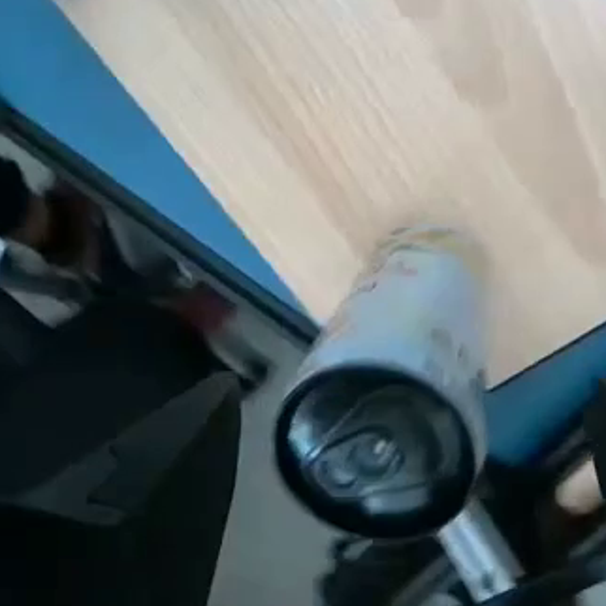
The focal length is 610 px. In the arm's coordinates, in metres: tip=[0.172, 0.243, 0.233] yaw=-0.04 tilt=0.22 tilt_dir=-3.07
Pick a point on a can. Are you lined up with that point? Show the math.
Can: pixel (381, 430)
Going straight down, the gripper lands at: (480, 187)
Offset right in the image ~ -0.015 m
Offset up in the image ~ -0.030 m
Image right, in the arm's axes = (cos(yaw), sin(yaw)) = (cos(-0.04), sin(-0.04)) = (0.999, -0.040)
Image up, in the arm's axes = (-sin(yaw), cos(yaw)) = (0.040, 0.999)
Move = offset right * image right + offset up * image up = -0.015 * (0.999, -0.040) + (-0.030) * (0.040, 0.999) = (-0.016, -0.029) m
Goal = tip + move = (0.172, 0.243) + (-0.016, -0.029) = (0.156, 0.214) m
Distance to move = sqrt((-0.016)**2 + (-0.029)**2) = 0.033 m
Lined up (within 0.02 m)? 0.033 >= 0.02, so no
